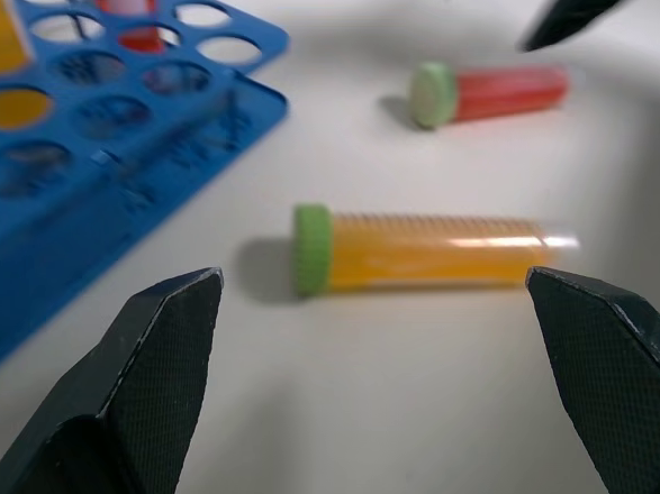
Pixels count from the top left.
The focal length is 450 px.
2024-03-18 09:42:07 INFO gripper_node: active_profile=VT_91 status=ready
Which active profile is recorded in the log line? VT_91
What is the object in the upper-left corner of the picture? It is a blue rack with round holes.
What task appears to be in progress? Picking up a capped tube
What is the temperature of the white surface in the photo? The temperature of the white surface cannot be determined from the photo.
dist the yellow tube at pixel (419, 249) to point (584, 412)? approx. 0.096 m
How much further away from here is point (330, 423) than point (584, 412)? approx. 0.065 m
